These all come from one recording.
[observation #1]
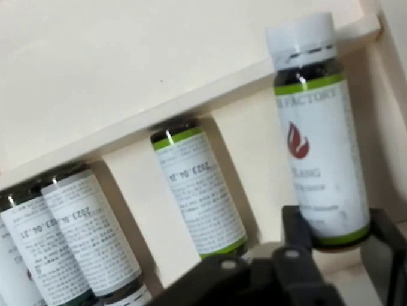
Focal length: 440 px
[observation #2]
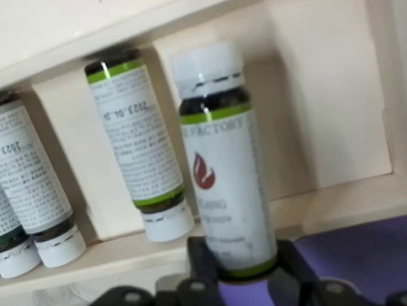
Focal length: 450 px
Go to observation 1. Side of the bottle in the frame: right.
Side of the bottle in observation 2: left.
